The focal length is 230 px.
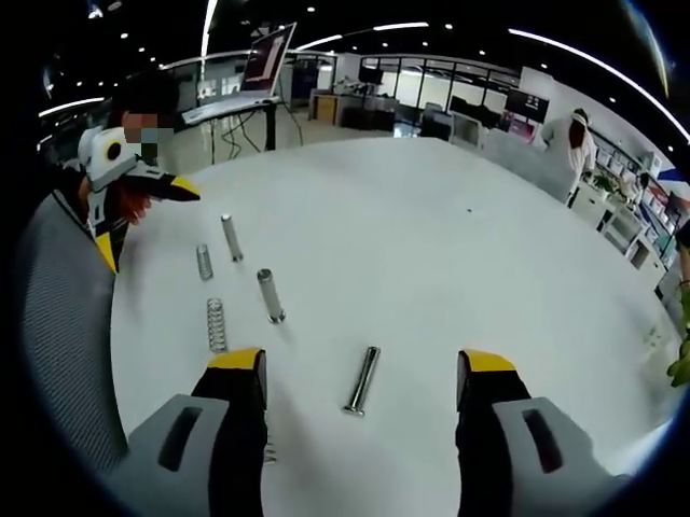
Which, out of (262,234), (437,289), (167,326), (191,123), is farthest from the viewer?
(191,123)

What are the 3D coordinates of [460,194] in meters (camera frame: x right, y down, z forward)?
(0.240, -0.137, 0.458)

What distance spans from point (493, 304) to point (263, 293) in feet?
0.79

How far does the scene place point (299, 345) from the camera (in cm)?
17.7

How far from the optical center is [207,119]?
1.322 ft

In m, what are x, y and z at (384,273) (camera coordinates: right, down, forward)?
(0.034, 0.019, 0.251)

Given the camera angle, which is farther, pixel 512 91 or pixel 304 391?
pixel 512 91

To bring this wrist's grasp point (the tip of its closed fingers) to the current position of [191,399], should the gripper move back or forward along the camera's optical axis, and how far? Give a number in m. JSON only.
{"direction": "back", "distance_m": 0.076}

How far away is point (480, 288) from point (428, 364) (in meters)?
0.13

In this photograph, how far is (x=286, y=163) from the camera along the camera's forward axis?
19.75 inches

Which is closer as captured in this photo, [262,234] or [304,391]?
[304,391]

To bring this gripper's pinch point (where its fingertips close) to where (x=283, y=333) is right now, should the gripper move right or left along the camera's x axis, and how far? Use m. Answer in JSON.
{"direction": "left", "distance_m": 0.065}

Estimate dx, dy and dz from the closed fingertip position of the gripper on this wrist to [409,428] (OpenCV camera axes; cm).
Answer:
(3.7, 6.4, 0.3)

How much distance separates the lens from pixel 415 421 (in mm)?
132

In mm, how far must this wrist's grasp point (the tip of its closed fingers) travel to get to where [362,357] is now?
53

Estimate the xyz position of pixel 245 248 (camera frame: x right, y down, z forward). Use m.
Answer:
(-0.134, -0.010, 0.263)

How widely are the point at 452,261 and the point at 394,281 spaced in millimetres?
94

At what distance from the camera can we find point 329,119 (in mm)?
3994

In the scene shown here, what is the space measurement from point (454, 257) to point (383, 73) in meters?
5.11

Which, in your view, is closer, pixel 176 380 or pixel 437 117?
pixel 176 380

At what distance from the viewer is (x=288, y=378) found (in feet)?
0.50

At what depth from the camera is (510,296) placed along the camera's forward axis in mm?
235

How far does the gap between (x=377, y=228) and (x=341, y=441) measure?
0.26m

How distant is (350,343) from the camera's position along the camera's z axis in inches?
7.20

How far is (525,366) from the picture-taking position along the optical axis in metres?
0.16

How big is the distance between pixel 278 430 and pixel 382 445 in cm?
7.3

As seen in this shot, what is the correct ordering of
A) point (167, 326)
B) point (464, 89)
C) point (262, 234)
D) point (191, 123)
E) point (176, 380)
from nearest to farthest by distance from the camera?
point (176, 380), point (167, 326), point (262, 234), point (191, 123), point (464, 89)
